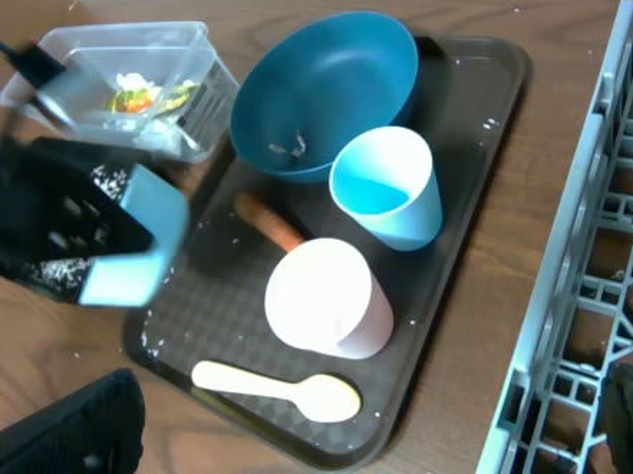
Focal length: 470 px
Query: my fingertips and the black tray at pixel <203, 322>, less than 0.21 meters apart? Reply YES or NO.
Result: NO.
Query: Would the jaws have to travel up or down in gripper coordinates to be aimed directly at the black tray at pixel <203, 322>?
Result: Down.
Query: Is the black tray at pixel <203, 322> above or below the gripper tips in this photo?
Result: Above.
